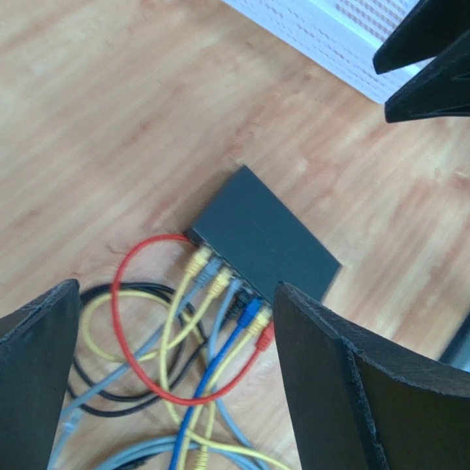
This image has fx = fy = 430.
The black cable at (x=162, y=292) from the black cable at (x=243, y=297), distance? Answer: 8.1 centimeters.
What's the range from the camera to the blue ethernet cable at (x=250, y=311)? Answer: 41.9 centimeters.
